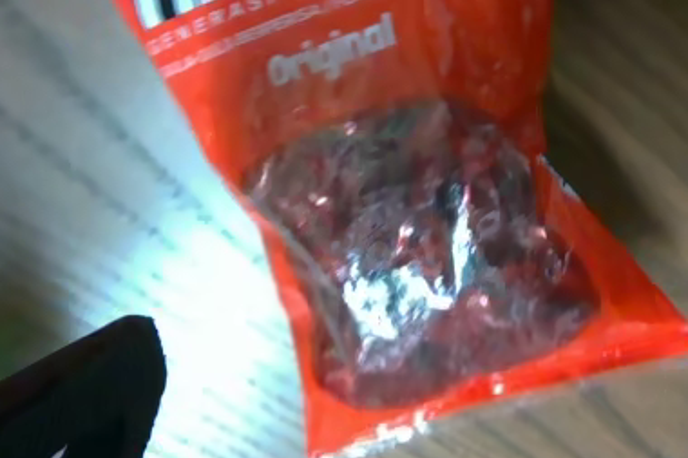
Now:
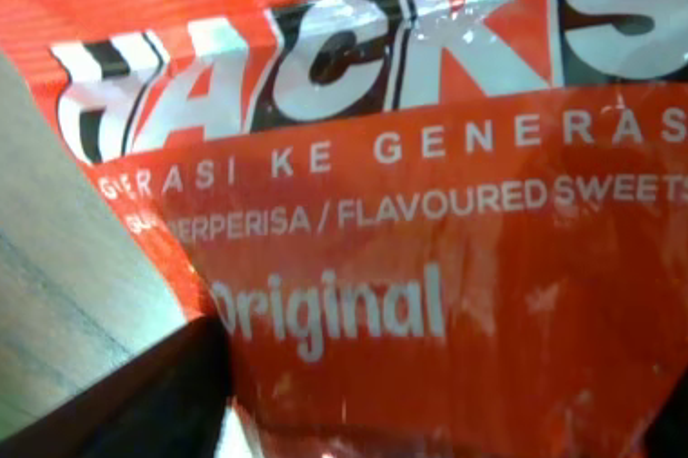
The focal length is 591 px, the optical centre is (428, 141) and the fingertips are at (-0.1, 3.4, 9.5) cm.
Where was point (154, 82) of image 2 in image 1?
out of view
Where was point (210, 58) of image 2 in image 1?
out of view
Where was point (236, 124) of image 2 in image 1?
out of view
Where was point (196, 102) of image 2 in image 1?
out of view
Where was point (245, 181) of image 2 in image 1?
[279, 0]
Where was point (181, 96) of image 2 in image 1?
out of view
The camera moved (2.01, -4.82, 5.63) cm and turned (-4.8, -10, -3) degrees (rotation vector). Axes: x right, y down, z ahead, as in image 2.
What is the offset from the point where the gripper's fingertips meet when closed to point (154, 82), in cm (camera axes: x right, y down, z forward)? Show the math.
Match in image 1: out of view, so can't triangulate
Estimated depth ~ 8.9 cm
Right of the camera = (x - centre x) * depth / focal length = (154 - 428) * 8.9 / 591 = -4.1 cm
Down from the camera = (y - centre y) * depth / focal length = (82 - 141) * 8.9 / 591 = -0.9 cm
From the fingertips = (right, down, depth) - fingertips = (-4.1, -0.9, 8.9) - (-0.1, 3.4, 9.5) = (-4.0, -4.3, -0.6) cm
Between the fingers? no
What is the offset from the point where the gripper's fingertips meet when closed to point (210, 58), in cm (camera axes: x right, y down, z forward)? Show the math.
Match in image 1: out of view, so can't triangulate
Estimated depth ~ 8.8 cm
Right of the camera = (x - centre x) * depth / focal length = (210 - 428) * 8.8 / 591 = -3.2 cm
Down from the camera = (y - centre y) * depth / focal length = (58 - 141) * 8.8 / 591 = -1.2 cm
From the fingertips = (right, down, depth) - fingertips = (-3.2, -1.2, 8.8) - (-0.1, 3.4, 9.5) = (-3.1, -4.6, -0.7) cm
Between the fingers? no
